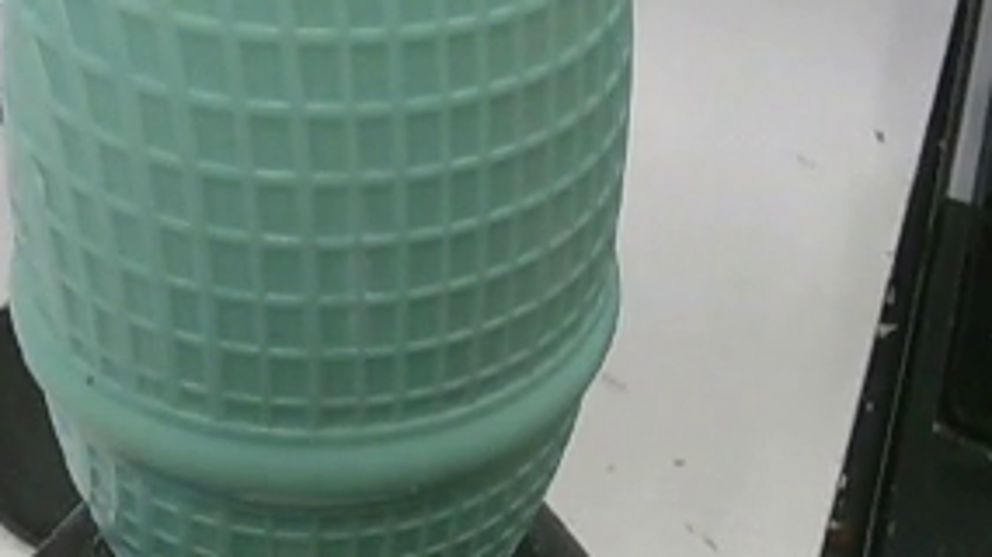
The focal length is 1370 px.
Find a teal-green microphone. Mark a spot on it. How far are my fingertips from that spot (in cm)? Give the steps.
Where the fingertips would meet: at (329, 523), depth ≈ 14.9 cm
Teal-green microphone: at (321, 22), depth ≈ 7.2 cm
Ahead = object depth - fingertip depth = 7.2 - 14.9 = -7.7 cm
Right of the fingertips ≈ 0.3 cm
Down from the fingertips ≈ -3.6 cm
Total distance = √(ahead² + right² + down²) = √((-7.7)² + 0.3² + (-3.6)²) = 8.5 cm
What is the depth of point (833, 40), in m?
0.593
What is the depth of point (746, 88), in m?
0.569
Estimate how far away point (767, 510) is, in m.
0.467
